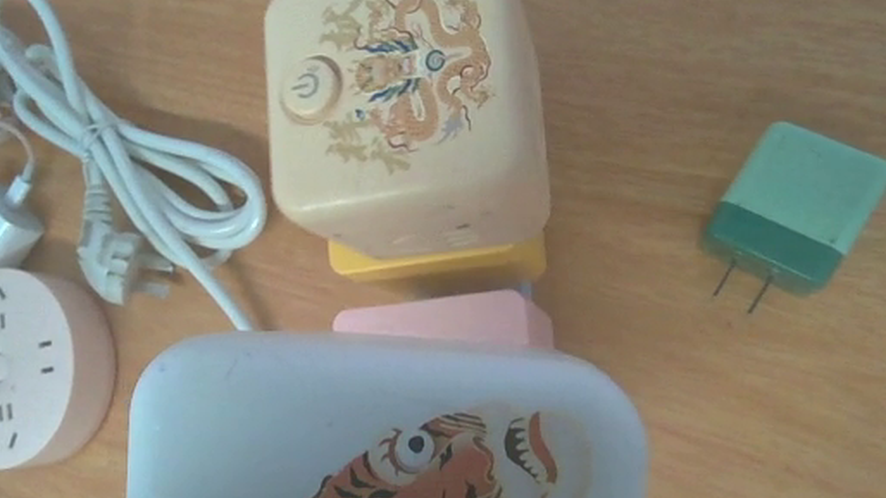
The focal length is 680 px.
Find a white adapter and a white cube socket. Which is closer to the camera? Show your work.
White adapter: pixel (21, 361), depth ≈ 32.8 cm
White cube socket: pixel (407, 123), depth ≈ 13.9 cm
Depths: 13.9 < 32.8
Closer: white cube socket
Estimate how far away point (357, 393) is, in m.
0.07
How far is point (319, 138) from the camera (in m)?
0.15
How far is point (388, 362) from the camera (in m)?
0.07
